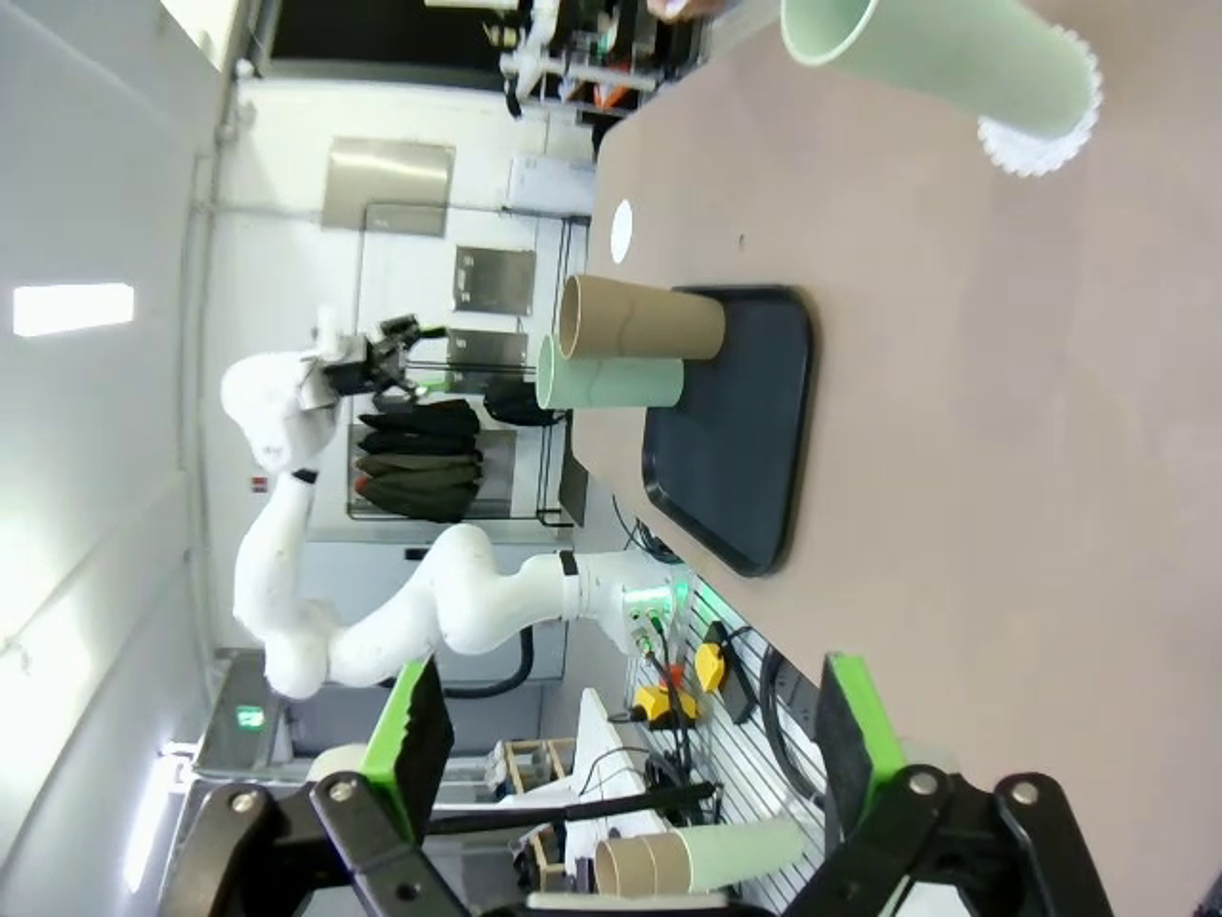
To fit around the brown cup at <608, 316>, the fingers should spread 6.7 centimetres.
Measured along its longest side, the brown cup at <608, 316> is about 16.9 centimetres.
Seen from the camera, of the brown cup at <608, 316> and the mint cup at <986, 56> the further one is the brown cup.
